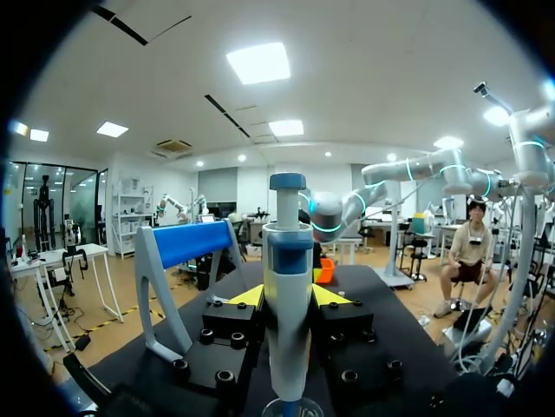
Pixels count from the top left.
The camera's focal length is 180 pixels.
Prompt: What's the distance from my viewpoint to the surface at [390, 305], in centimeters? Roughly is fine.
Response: Estimated at 47 cm.

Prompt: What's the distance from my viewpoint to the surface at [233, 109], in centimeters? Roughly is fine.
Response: Estimated at 243 cm.

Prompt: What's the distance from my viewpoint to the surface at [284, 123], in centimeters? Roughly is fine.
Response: Estimated at 304 cm.

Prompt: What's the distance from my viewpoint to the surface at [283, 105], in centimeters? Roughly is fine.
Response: Estimated at 244 cm.

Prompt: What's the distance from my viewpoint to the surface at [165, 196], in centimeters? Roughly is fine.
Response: Estimated at 241 cm.

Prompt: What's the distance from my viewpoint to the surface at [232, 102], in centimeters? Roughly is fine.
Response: Estimated at 221 cm.

